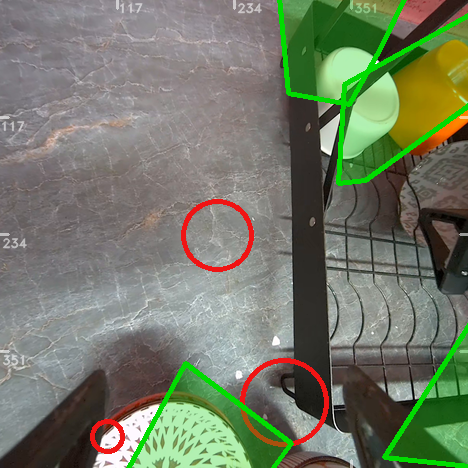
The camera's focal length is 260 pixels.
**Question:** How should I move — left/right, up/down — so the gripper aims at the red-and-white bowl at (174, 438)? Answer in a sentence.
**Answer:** To aim the arm at the red-and-white bowl at (174, 438), jog it 0.036m to the left and 0.126m down.

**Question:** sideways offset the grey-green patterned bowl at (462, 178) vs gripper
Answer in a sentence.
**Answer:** Measured left/right from the fingertips, the grey-green patterned bowl at (462, 178) sits 0.295m to the right.

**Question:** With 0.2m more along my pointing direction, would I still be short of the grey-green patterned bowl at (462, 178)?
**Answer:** yes

